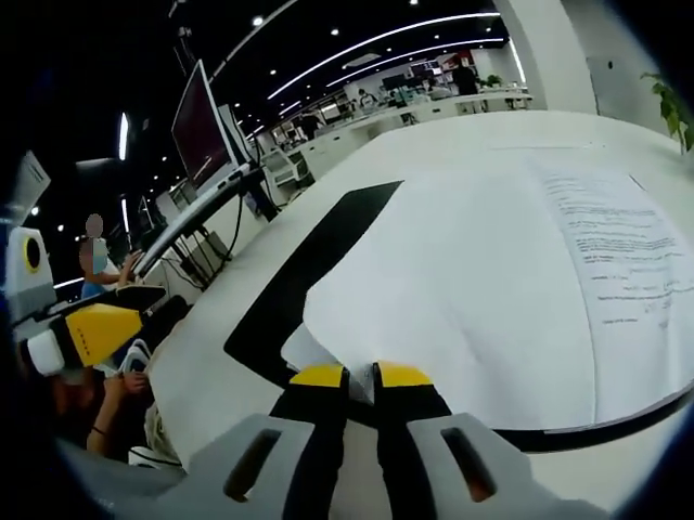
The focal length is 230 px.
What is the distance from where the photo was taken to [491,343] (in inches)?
3.93

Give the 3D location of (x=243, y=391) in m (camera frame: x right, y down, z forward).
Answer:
(-0.091, 0.101, 0.148)

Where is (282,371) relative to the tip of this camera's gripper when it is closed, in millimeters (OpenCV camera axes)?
(-59, 17, 27)

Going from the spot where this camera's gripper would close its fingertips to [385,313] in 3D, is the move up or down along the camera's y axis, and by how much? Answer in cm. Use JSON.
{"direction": "up", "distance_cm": 3.0}

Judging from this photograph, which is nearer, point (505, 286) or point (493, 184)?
point (505, 286)

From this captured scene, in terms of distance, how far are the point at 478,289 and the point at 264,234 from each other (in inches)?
15.73

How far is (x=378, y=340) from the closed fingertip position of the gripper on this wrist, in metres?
0.021

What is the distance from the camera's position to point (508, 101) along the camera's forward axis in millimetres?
2848

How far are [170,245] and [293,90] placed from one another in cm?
625.7

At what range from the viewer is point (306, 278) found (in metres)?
0.234

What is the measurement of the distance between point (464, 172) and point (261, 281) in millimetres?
306

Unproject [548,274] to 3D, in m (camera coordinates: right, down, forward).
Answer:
(0.121, 0.006, 0.108)

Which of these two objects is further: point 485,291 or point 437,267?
point 437,267

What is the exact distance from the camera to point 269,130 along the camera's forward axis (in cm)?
474.2

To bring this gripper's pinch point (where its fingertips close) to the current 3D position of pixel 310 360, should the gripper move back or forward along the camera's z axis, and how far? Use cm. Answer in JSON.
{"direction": "forward", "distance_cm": 2.1}

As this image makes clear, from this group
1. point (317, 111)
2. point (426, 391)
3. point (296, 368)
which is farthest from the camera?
point (317, 111)

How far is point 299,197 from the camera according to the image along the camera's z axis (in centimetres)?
52.8

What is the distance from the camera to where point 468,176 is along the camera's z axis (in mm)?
257

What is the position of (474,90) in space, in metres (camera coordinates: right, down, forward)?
(2.113, -3.141, 2.784)

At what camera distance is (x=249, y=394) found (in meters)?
0.144

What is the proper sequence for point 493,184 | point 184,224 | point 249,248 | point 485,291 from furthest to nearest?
point 249,248
point 184,224
point 493,184
point 485,291

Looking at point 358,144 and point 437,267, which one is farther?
point 358,144

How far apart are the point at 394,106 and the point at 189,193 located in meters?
5.585

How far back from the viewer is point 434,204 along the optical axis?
0.780 ft

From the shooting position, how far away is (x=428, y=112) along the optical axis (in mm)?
1771

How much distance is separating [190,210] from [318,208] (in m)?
0.228

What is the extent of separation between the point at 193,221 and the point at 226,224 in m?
1.687
